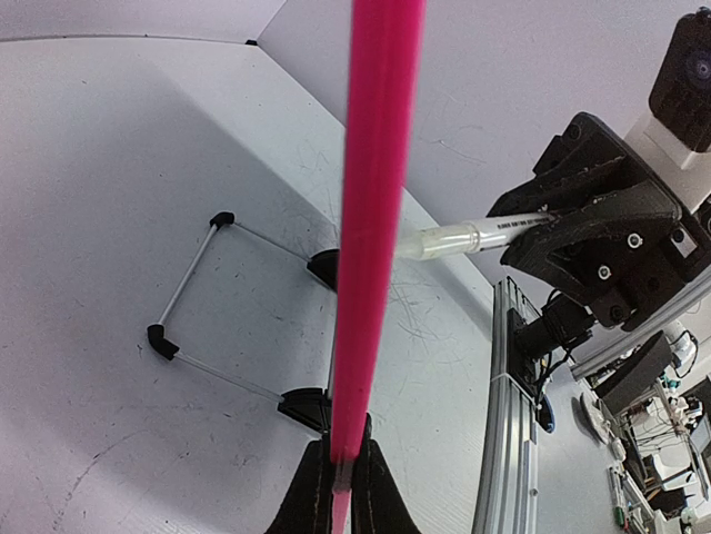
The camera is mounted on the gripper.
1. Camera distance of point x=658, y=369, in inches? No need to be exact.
41 in
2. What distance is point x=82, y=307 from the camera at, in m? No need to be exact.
0.20 m
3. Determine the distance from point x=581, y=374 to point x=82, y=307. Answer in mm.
961 mm
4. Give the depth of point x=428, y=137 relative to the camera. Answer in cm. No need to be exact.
70 cm
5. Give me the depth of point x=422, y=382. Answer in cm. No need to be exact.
39 cm
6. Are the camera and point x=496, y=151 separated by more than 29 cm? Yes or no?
yes
